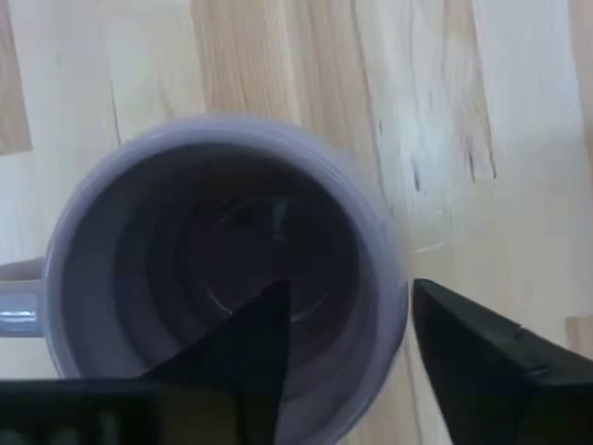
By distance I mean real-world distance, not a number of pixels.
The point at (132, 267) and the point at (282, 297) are 51mm apart.
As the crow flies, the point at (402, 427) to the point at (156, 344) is 133mm.
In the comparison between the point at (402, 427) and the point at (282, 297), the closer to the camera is the point at (282, 297).
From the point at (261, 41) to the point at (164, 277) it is 121mm.
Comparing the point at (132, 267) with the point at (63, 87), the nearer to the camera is the point at (132, 267).
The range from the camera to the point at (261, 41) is 191mm.
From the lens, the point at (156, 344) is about 120mm away.
